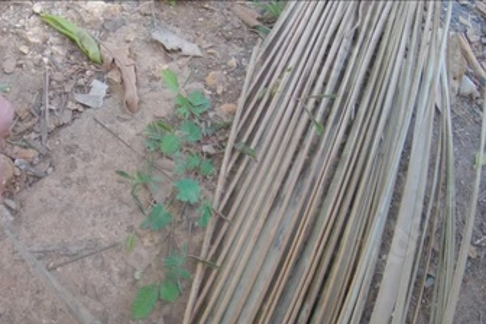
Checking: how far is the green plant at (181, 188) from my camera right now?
about 809 mm
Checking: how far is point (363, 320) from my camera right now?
about 777 mm
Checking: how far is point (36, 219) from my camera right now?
about 818 mm
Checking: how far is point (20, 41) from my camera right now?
about 902 mm
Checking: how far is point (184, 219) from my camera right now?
about 820 mm
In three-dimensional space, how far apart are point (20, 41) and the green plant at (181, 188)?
about 199 mm
